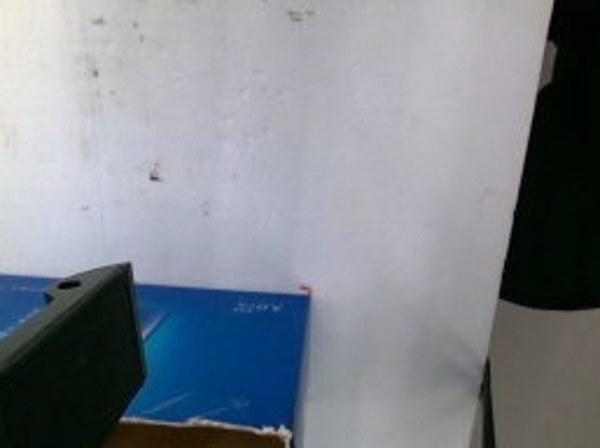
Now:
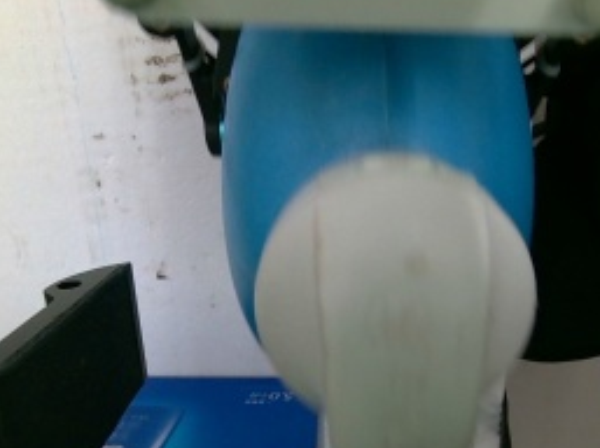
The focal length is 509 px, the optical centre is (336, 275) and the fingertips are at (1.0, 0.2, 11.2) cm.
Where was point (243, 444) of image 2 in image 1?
[230, 342]
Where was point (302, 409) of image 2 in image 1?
[290, 318]
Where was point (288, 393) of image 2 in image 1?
[276, 305]
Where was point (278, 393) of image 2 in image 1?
[267, 304]
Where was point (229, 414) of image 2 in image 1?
[217, 318]
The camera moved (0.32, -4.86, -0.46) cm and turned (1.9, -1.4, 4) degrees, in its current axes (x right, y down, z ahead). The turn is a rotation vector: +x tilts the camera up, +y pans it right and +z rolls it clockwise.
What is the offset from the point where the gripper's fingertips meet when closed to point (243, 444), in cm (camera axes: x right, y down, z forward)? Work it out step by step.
Same point in image 1: (230, 342)
Lens distortion: small
Corrected for the turn = (230, 342) rotated by (-1.9, 1.4, -4) degrees = (248, 366)
Shift in y = 366 - 444 = -78 px
Pixels from centre = 366 - 275 = 91 px
Depth = (focal length * move down - pixels from centre * move ahead) / shift = (509 * (-4.86) - 91 * (-0.46)) / (-78) = (-2473.74 - (-41.86)) / (-78) = -2431.88 / (-78) = 31.2 cm
Right of the camera = (x - centre x) * depth / focal length = (243 - 336) * 31.2 / 509 = -5.7 cm
Down from the camera = (y - centre y) * depth / focal length = (444 - 275) * 31.2 / 509 = 10.4 cm
From the fingertips = (right, down, depth) - fingertips = (-5.7, 10.4, 31.2) - (1.0, 0.2, 11.2) = (-6.7, 10.2, 20.0) cm
Between the fingers? no
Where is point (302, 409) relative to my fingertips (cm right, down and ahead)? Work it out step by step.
Same point in image 1: (290, 318)
Lens distortion: small
Corrected for the turn = (290, 318) rotated by (-1.9, 1.4, -4) degrees = (306, 338)
Shift in y = 338 - 409 = -71 px
Pixels from centre = 338 - 275 = 63 px
Depth = (focal length * move down - pixels from centre * move ahead) / shift = (509 * (-4.86) - 63 * (-0.46)) / (-71) = (-2473.74 - (-28.98)) / (-71) = -2444.76 / (-71) = 34.4 cm
Right of the camera = (x - centre x) * depth / focal length = (302 - 336) * 34.4 / 509 = -2.3 cm
Down from the camera = (y - centre y) * depth / focal length = (409 - 275) * 34.4 / 509 = 9.1 cm
From the fingertips = (right, down, depth) - fingertips = (-2.3, 9.1, 34.4) - (1.0, 0.2, 11.2) = (-3.3, 8.9, 23.2) cm
Between the fingers? no
